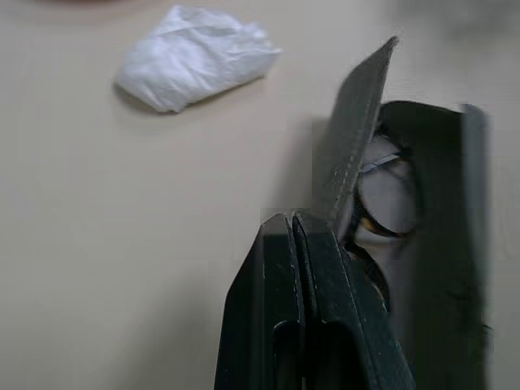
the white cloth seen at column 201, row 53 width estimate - 7.6 centimetres
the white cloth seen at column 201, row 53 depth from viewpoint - 19.0 centimetres
